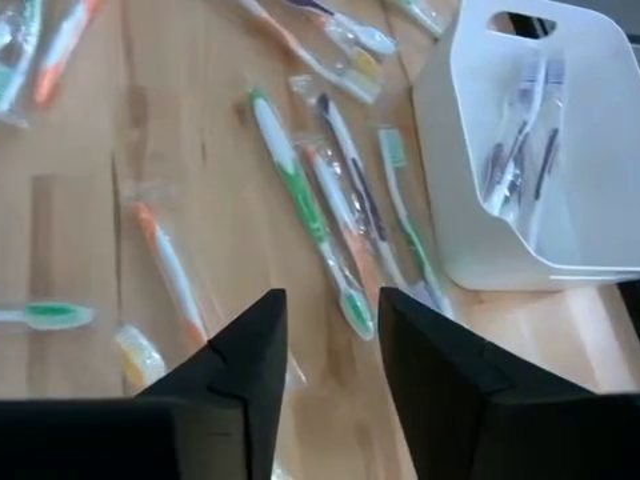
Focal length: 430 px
Along the viewing direction, how far away is point 607,272, in millimetres?
248
Out of point 238,46 and point 248,303, which one is the farther away?
point 238,46
Range to point 495,228, in millimetres?
245
Point 280,250 — depth, in millimetres?
268
At what distance from the camera does point 226,244 appear, in millimetres?
258
